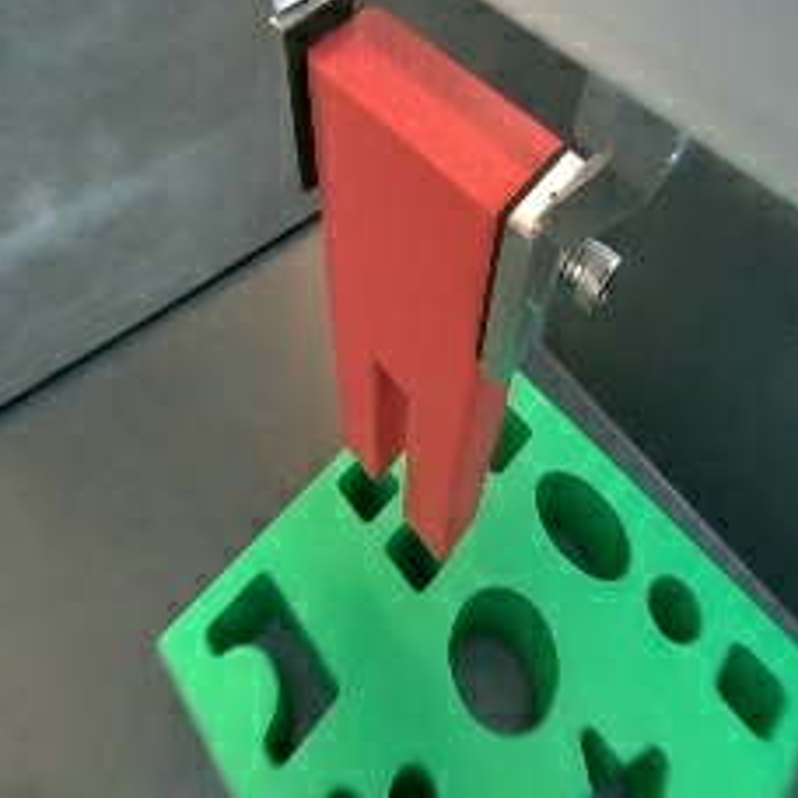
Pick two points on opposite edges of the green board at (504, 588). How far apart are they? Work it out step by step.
True span ≈ 27.3 cm
Opposite edges: (208, 588), (740, 588)
Span in the image = 740 − 208 = 532 px
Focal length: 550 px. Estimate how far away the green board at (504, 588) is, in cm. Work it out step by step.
Depth = focal length × true span ÷ span in the image = 550 × 27.3 ÷ 532 = 28.2 cm
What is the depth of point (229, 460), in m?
0.37
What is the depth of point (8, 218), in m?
0.38
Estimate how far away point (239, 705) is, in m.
0.25
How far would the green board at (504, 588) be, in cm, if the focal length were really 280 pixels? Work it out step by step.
Depth = focal length × true span ÷ span in the image = 280 × 27.3 ÷ 532 = 14.4 cm
